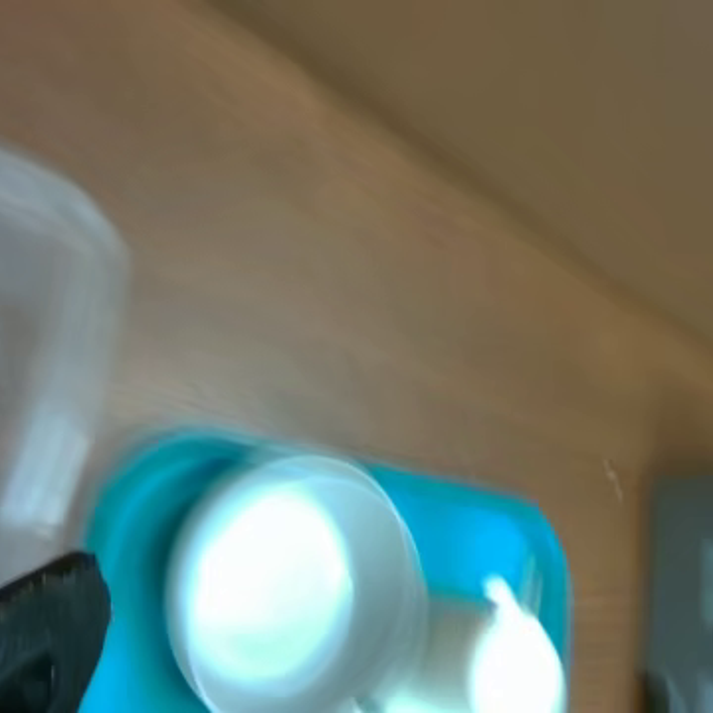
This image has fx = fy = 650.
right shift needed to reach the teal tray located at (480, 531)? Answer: yes
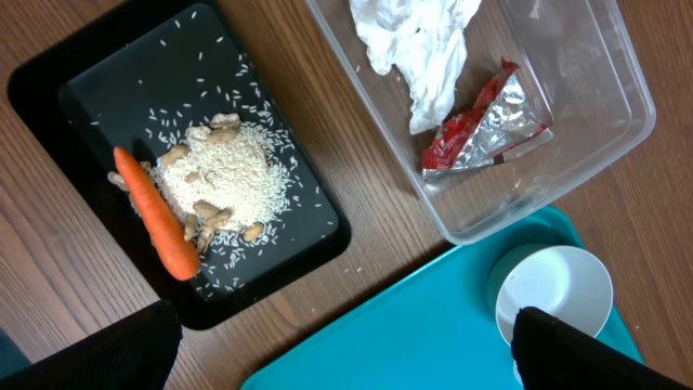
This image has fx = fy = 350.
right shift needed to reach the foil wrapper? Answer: yes
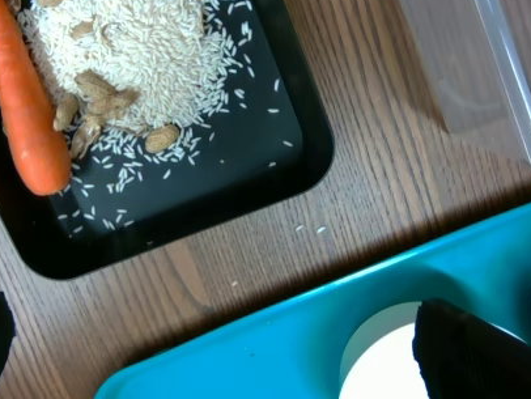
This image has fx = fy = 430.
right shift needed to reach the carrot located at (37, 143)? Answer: no
